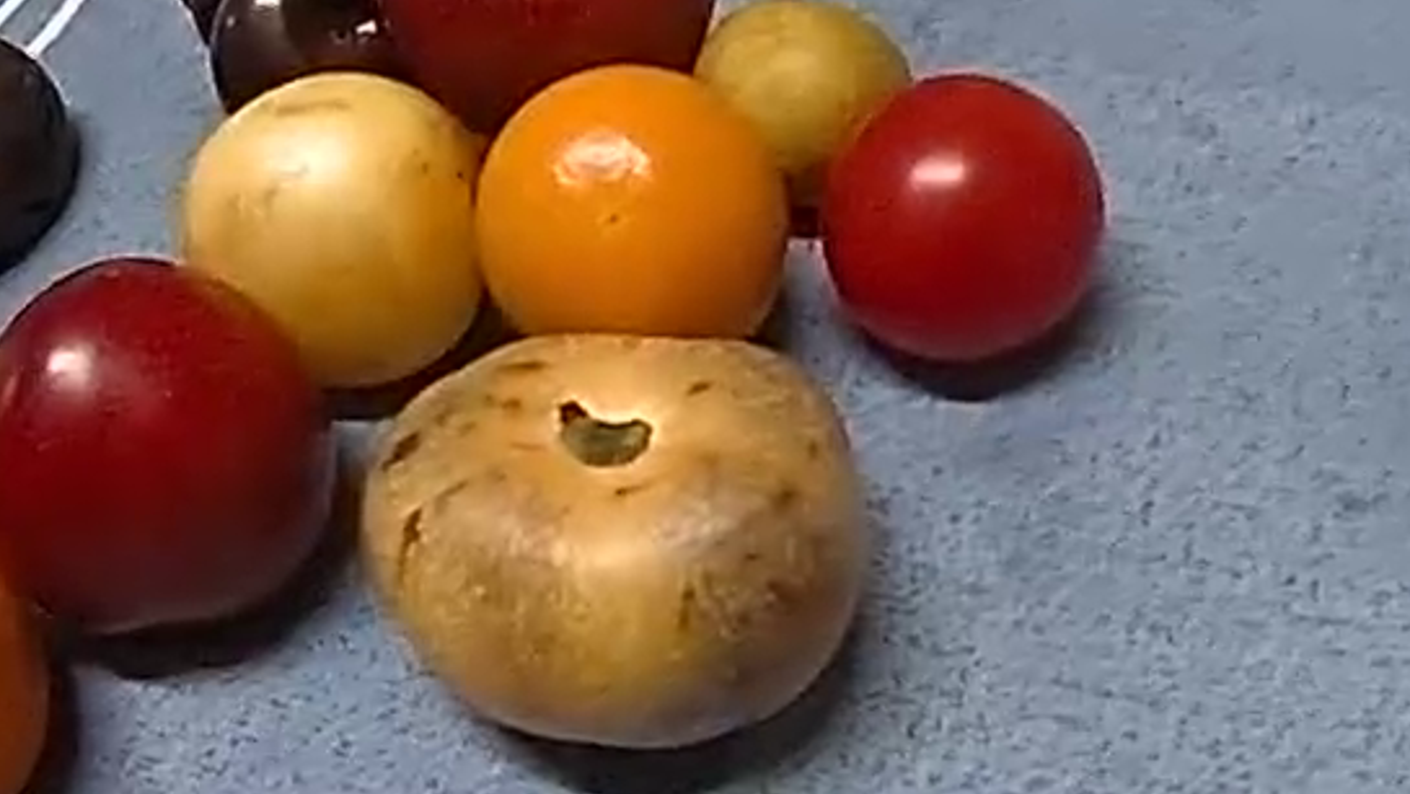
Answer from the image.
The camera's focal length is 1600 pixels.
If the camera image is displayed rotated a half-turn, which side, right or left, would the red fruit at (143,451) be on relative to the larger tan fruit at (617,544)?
Right.
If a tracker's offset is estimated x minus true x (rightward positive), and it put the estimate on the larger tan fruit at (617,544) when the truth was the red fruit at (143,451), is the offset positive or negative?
Positive.
